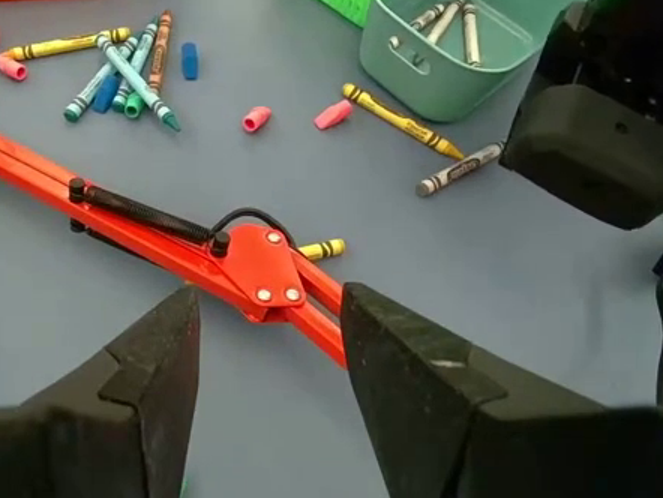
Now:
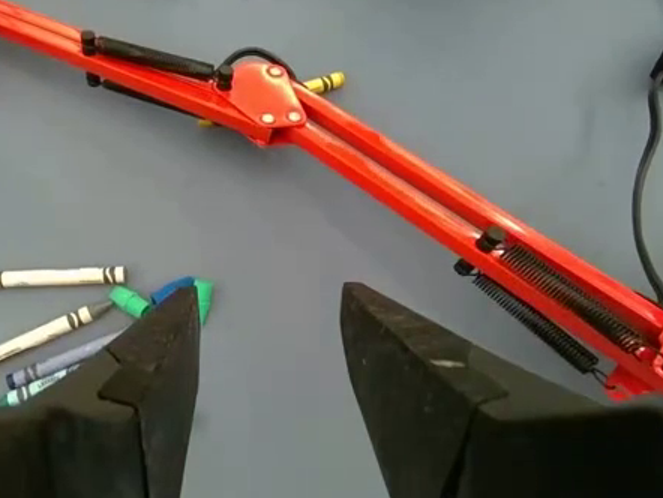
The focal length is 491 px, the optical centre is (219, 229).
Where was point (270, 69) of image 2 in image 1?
[269, 235]
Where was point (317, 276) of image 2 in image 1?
[306, 477]
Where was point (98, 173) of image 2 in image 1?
[68, 328]
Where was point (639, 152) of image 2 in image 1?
[652, 353]
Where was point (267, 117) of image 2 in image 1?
[263, 294]
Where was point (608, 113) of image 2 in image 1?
[615, 306]
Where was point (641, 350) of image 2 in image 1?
out of view
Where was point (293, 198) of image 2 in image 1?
[283, 377]
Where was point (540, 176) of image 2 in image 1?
[551, 372]
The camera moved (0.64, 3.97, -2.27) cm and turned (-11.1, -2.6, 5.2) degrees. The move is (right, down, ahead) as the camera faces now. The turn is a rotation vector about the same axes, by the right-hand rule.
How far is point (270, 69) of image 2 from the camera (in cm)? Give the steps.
Same point in image 1: (269, 235)
Lens distortion: small
Corrected for the turn = (269, 235) rotated by (11.1, 2.6, -5.2) degrees = (289, 133)
Disparity in y = 133 - 69 = 64 px
Pixels from centre = 133 - 229 = -96 px
Depth = (focal length * move down - pixels from centre * move ahead) / disparity = (491 * 3.97 - (-96) * (-2.27)) / 64 = (1949.27 - 217.92) / 64 = 1731.35 / 64 = 27.1 cm
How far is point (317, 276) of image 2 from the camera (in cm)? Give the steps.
Same point in image 1: (306, 477)
Lens distortion: small
Corrected for the turn = (306, 477) rotated by (11.1, 2.6, -5.2) degrees = (339, 360)
Disparity in y = 360 - 276 = 84 px
Pixels from centre = 360 - 229 = 131 px
Depth = (focal length * move down - pixels from centre * move ahead) / disparity = (491 * 3.97 - 131 * (-2.27)) / 84 = (1949.27 - (-297.37)) / 84 = 2246.64 / 84 = 26.7 cm
